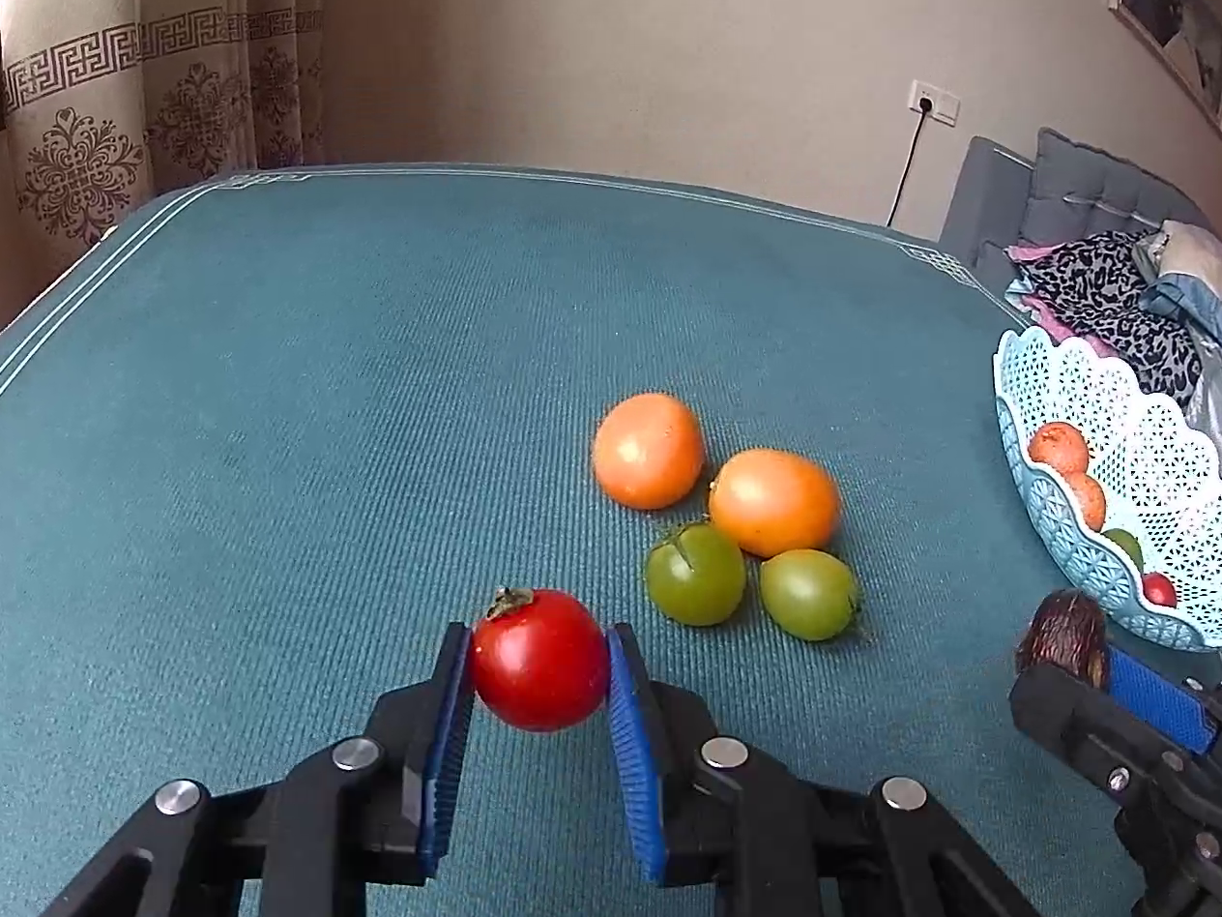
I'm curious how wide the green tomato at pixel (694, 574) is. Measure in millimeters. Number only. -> 28
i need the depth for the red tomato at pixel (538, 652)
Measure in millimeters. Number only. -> 110
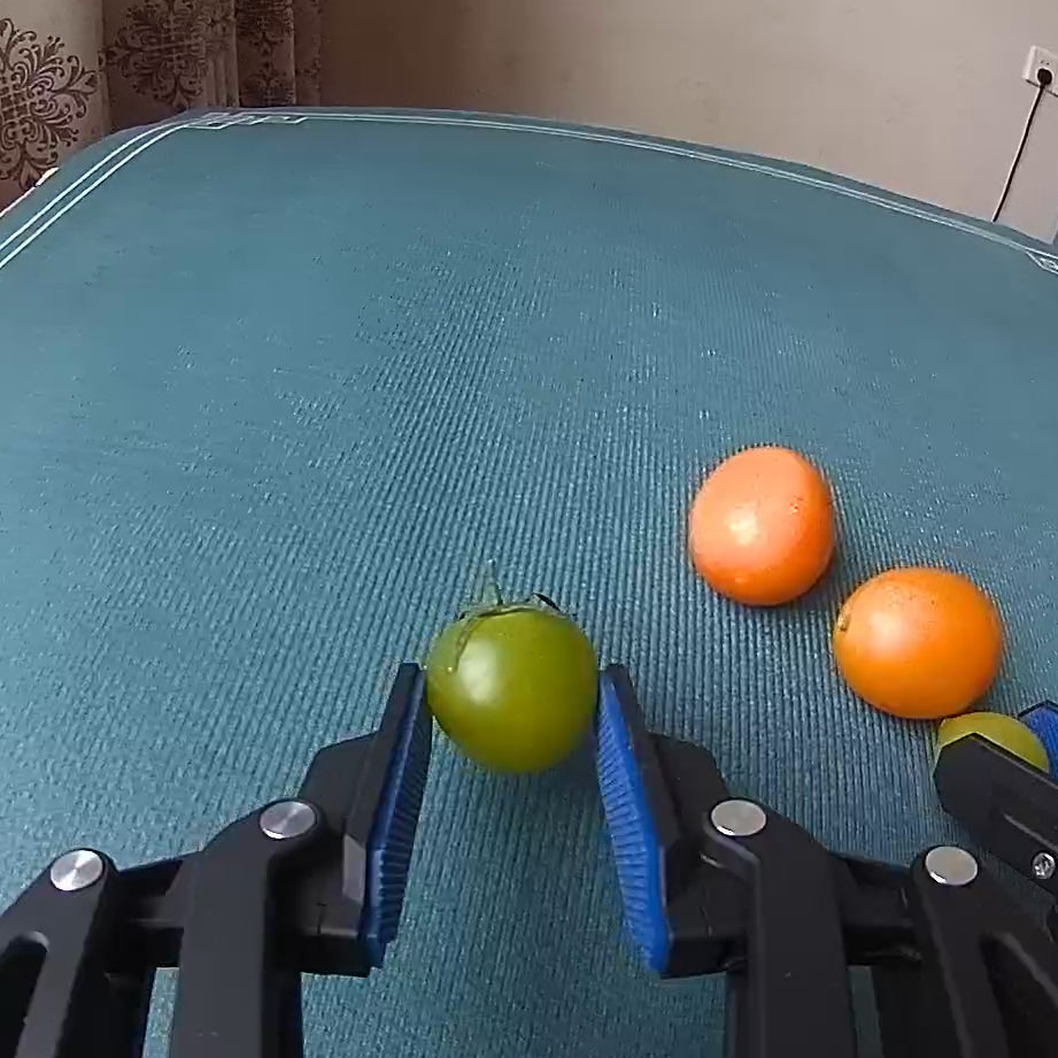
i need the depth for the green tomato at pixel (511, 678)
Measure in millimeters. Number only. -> 112
